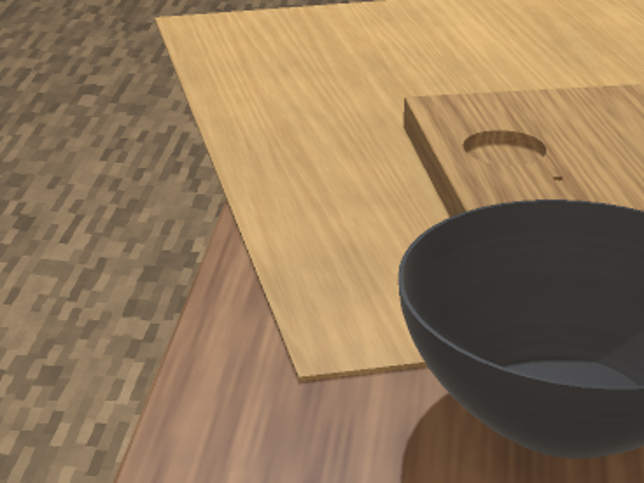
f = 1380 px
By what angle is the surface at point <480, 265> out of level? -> 63°
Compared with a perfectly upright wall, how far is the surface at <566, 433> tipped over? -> 31°
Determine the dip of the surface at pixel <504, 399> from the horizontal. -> 70°
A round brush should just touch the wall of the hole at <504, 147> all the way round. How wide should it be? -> 4.0 cm
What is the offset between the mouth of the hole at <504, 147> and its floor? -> 0.6 cm
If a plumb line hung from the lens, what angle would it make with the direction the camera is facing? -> 61°
